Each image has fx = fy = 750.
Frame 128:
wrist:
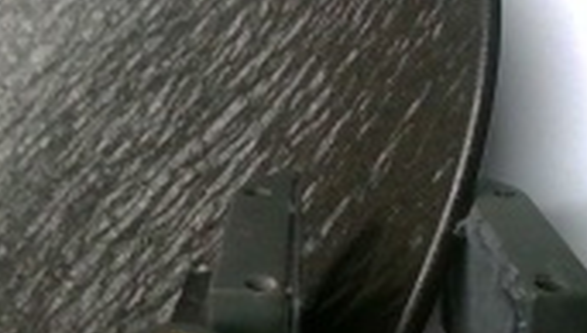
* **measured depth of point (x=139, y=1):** 8.2in.
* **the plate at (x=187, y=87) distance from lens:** 7.2in.
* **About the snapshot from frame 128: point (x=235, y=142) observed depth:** 6.4in.
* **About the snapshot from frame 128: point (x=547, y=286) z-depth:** 2.9in.
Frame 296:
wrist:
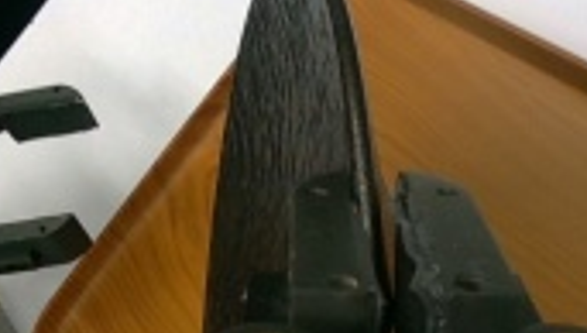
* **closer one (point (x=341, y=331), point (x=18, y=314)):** Point (x=341, y=331).
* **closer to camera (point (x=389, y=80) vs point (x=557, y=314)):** Point (x=557, y=314).
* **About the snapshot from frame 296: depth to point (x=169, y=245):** 14.4in.
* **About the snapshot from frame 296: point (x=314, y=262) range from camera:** 3.4in.
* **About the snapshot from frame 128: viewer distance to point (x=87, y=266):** 6.8in.
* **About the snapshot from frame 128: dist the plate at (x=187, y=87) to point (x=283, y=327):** 4.6in.
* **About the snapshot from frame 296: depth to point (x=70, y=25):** 19.2in.
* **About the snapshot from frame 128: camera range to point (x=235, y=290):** 2.9in.
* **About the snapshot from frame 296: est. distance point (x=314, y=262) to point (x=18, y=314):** 14.5in.
